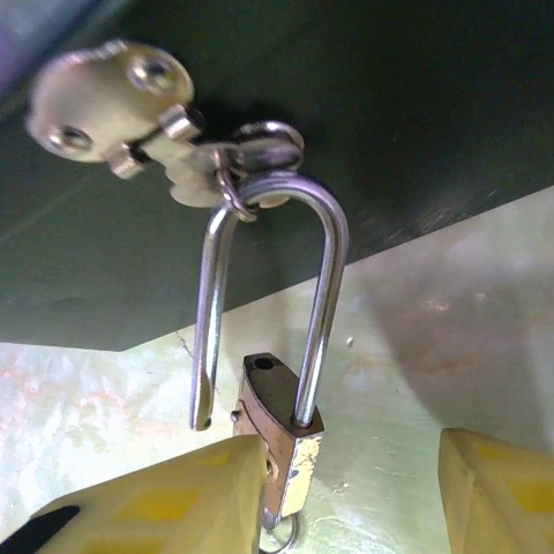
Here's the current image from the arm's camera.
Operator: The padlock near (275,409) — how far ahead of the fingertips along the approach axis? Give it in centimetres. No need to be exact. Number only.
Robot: 1
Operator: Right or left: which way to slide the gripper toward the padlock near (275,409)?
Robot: left
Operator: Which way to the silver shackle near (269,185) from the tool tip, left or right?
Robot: left
